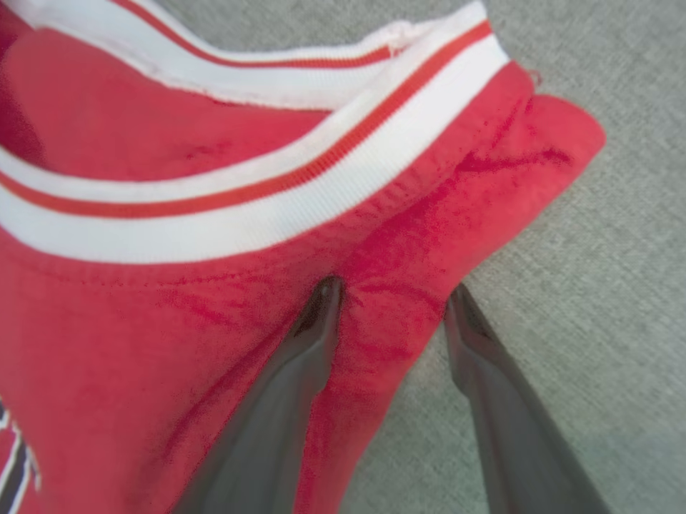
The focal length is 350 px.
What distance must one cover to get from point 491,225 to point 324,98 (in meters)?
0.054

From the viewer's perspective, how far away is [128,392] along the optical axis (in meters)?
0.098

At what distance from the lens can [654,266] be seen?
84 mm

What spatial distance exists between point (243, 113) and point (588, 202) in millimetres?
94

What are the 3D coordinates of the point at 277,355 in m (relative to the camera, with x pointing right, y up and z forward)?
(-0.014, -0.022, 0.079)

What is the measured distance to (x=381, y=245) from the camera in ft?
0.302

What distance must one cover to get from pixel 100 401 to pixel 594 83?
0.516 feet

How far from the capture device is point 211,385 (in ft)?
0.321

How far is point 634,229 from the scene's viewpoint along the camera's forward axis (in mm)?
85

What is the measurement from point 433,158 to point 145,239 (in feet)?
0.243

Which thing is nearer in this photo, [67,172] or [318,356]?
[318,356]

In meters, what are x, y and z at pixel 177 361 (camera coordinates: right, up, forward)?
(-0.044, -0.028, 0.097)

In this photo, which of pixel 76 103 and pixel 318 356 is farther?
pixel 76 103

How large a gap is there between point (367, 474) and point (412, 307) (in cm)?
5.0

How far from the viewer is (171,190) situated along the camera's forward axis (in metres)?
0.092

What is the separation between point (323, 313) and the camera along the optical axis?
0.088 metres

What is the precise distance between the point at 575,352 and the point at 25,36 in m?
0.177

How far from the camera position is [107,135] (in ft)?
0.325

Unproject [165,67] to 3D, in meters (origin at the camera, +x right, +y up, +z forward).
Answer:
(-0.048, 0.052, 0.098)

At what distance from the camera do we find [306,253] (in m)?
0.091
